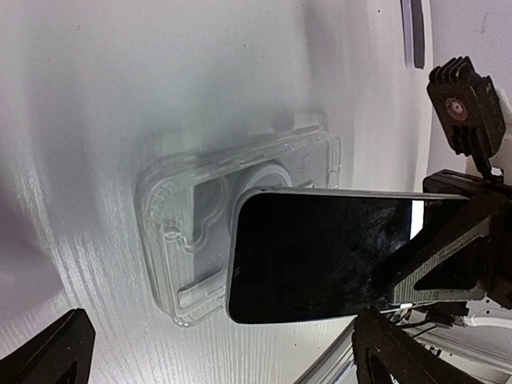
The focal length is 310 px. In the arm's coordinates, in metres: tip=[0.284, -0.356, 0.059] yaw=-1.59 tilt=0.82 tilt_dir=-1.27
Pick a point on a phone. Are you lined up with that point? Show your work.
Phone: at (310, 248)
Spot straight below the gripper: (139, 276)
Gap right in the image ≈ 0.060 m
Gap up in the image ≈ 0.009 m
Image right, in the arm's axes = (cos(yaw), sin(yaw)) = (cos(-1.59), sin(-1.59)) = (-0.019, -1.000)
Image up, in the arm's axes = (-sin(yaw), cos(yaw)) = (1.000, -0.019)
Move = gap right × image right + gap up × image up = 0.060 × (-0.019, -1.000) + 0.009 × (1.000, -0.019) = (0.008, -0.060) m
Goal = tip + move = (0.284, -0.356) + (0.008, -0.060) = (0.292, -0.416) m
Distance to move = √(0.008² + (-0.060)²) = 0.061 m
Lined up (within 0.02 m)? 0.061 ≥ 0.02, so no
